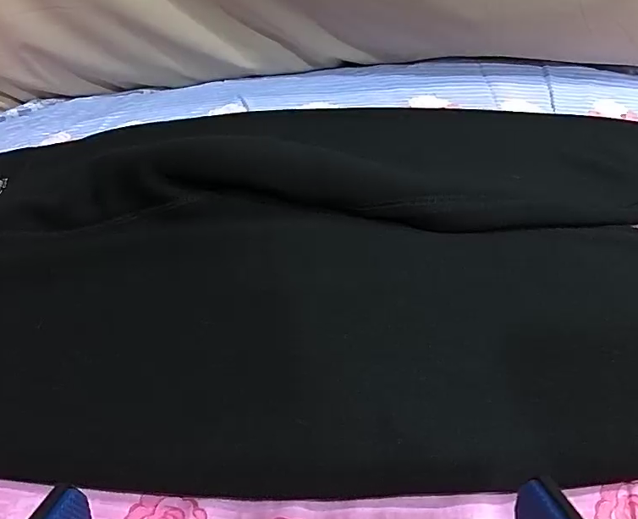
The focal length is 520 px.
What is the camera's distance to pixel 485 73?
52.0cm

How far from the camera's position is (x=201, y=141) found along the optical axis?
13.60 inches

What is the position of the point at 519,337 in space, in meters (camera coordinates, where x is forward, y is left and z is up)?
(0.235, -0.096, -0.035)

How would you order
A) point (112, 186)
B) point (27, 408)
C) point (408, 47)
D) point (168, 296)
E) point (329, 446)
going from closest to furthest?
1. point (329, 446)
2. point (27, 408)
3. point (168, 296)
4. point (112, 186)
5. point (408, 47)

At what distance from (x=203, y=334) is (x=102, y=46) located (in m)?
0.433

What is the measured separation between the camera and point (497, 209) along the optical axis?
298 mm

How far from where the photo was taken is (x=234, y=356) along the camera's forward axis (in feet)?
0.786

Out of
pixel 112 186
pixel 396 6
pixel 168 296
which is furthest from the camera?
pixel 396 6

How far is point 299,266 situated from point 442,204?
93 mm

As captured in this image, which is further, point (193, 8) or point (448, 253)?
point (193, 8)

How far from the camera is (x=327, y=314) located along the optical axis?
0.255 meters

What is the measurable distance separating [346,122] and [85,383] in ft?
0.933

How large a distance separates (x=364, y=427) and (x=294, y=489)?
0.039 meters

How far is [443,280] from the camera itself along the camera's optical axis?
0.267 metres

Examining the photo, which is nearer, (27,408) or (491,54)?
(27,408)

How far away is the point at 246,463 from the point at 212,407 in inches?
1.26

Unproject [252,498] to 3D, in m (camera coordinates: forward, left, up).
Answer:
(0.190, 0.026, -0.094)

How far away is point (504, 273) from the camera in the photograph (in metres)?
0.269

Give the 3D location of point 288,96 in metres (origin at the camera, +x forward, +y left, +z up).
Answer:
(0.517, 0.029, 0.168)

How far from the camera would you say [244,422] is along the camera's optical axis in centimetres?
21.3

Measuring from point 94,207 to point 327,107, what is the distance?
214mm

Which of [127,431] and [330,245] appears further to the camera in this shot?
[330,245]

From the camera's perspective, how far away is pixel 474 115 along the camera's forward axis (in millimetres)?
417
